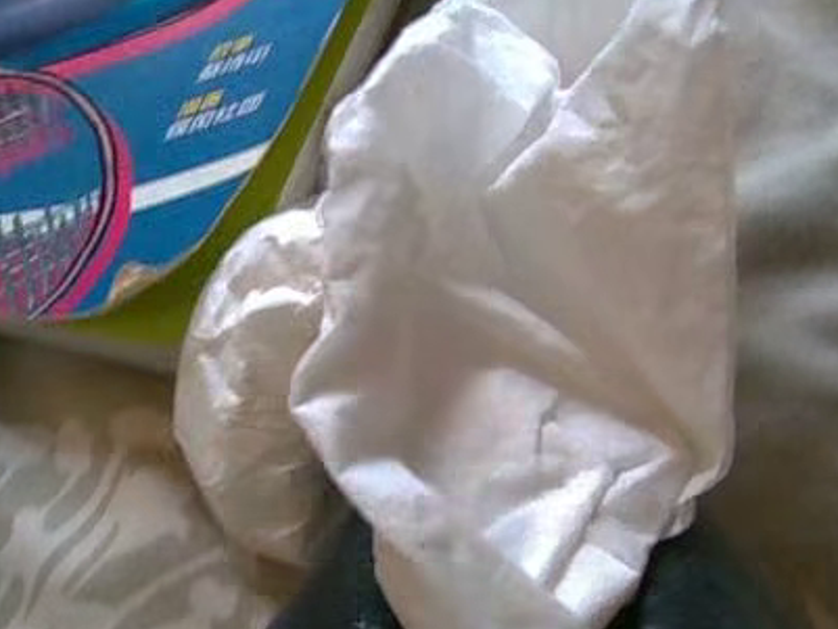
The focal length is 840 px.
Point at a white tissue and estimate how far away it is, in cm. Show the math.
Position in the image: (513, 385)
Endpoints: (291, 388), (730, 388)
Span in the image = 730 − 291 = 439 px
Physical span ≈ 3.9 cm
Distance = focal length × physical span / span in the image = 840 × 3.9 / 439 = 7.5 cm
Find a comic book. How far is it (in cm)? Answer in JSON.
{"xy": [65, 72], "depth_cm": 11.4}
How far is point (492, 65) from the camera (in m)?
0.080
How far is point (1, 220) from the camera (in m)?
0.107
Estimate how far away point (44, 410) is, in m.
0.107
